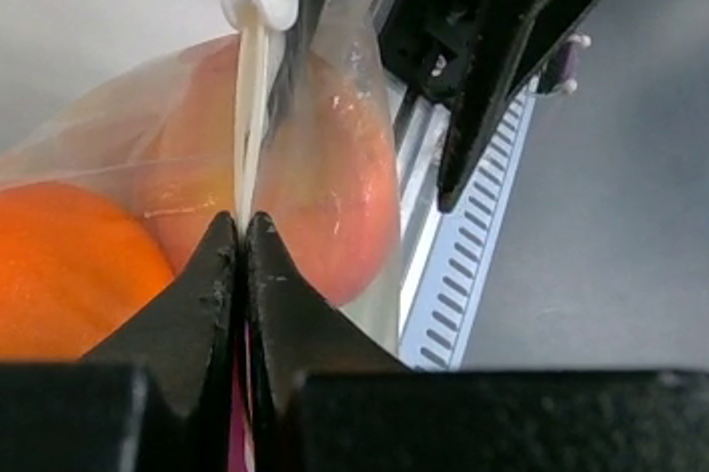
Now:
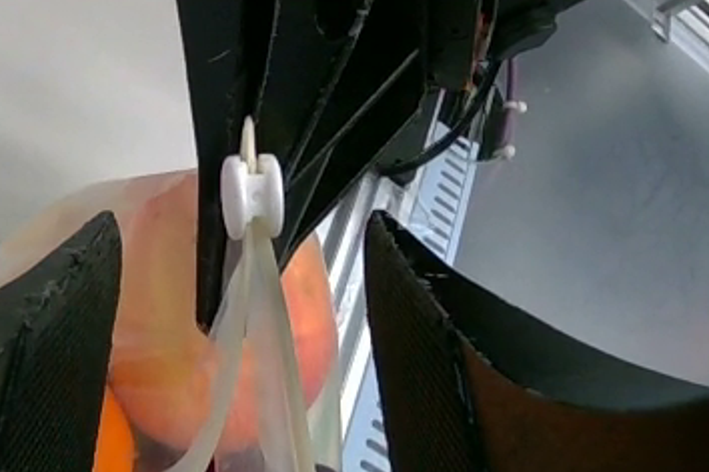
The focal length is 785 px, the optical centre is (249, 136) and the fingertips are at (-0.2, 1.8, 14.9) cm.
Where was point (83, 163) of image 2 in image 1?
[123, 66]
